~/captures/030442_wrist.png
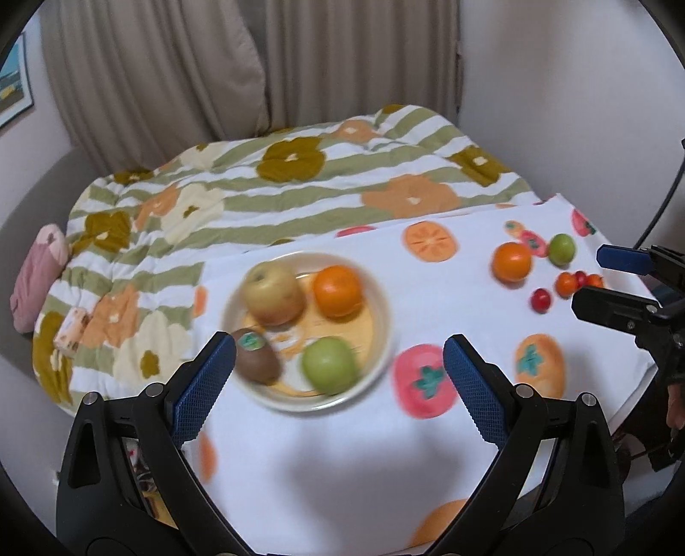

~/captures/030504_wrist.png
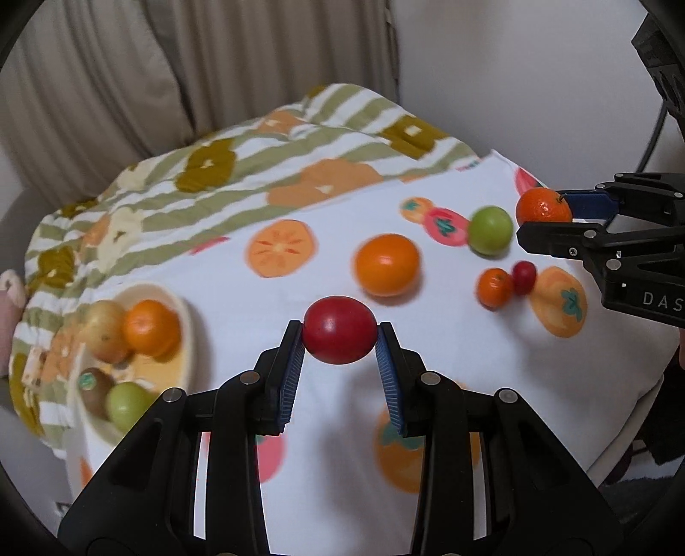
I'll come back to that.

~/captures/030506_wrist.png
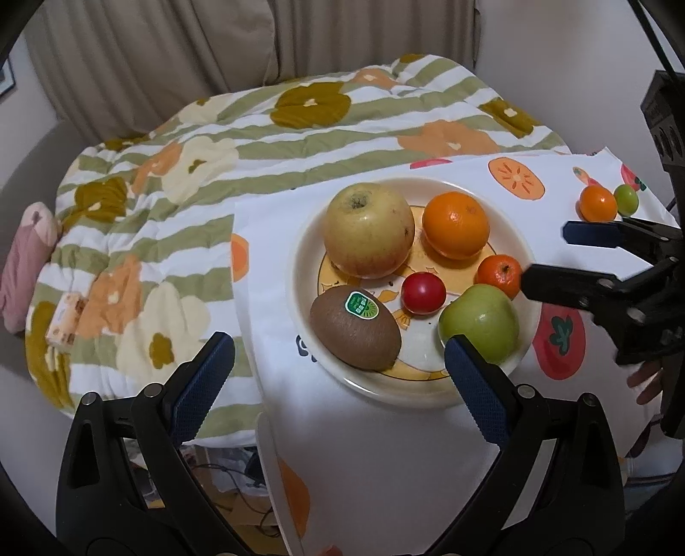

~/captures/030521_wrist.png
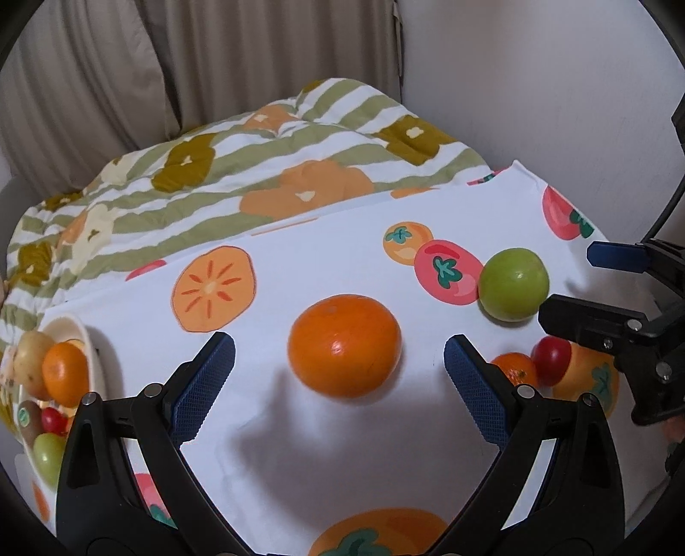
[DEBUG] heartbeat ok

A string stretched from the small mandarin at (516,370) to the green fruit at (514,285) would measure 5.3 centimetres.
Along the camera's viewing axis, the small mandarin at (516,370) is 11.4 centimetres out.
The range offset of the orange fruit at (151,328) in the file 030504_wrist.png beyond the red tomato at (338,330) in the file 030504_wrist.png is 8.5 centimetres.
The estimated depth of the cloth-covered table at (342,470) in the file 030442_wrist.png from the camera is 19.2 centimetres.
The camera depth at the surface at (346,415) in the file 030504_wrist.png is 17.9 centimetres.
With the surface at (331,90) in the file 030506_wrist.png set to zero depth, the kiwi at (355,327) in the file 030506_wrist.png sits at -56.0 centimetres.
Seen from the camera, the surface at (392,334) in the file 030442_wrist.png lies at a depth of 25.2 centimetres.
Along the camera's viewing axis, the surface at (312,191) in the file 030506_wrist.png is 29.3 centimetres out.
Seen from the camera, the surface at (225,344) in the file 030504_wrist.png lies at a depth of 22.5 centimetres.
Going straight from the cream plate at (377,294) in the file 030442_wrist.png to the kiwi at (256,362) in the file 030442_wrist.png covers 15.0 centimetres.
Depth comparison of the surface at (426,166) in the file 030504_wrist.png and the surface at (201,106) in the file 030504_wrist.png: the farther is the surface at (201,106) in the file 030504_wrist.png.
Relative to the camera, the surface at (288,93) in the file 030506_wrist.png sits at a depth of 76.2 centimetres.
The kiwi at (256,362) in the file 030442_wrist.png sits 23.4 centimetres from the camera.
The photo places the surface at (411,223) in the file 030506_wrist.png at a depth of 18.2 centimetres.
